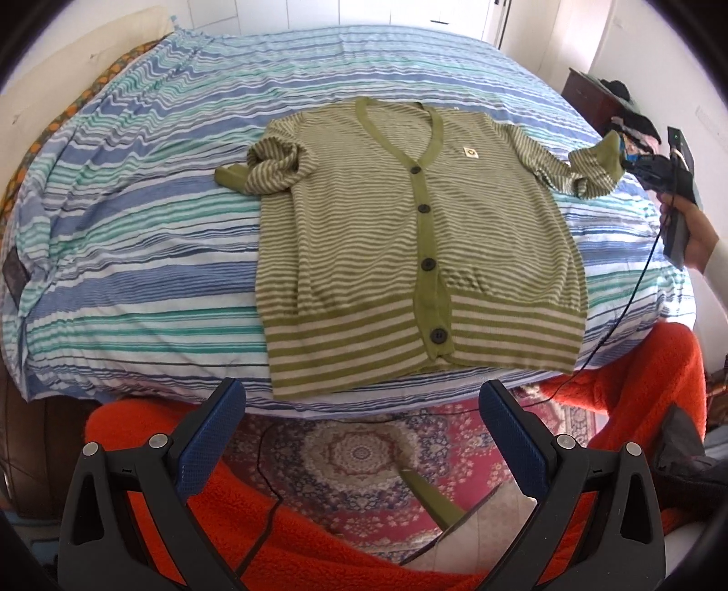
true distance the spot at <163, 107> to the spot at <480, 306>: 940 mm
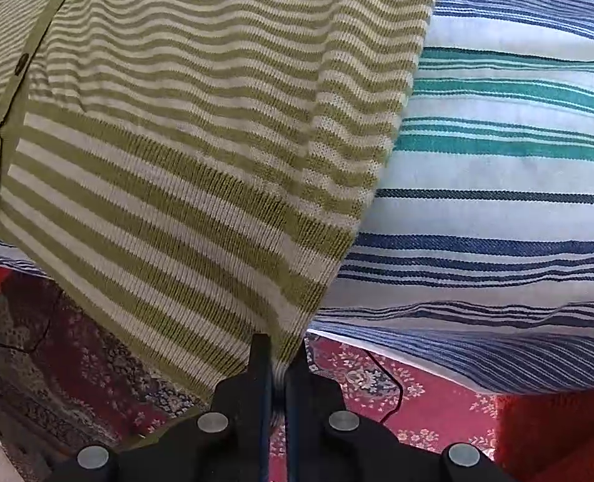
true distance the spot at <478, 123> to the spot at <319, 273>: 70 mm
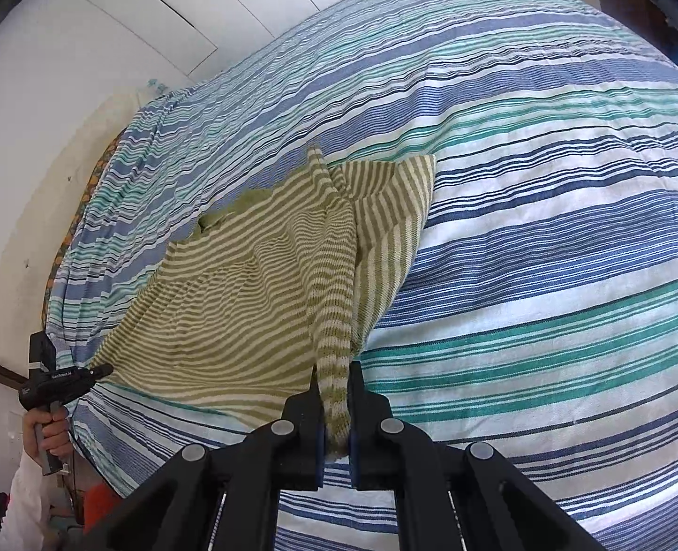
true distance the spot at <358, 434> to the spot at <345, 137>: 303 mm
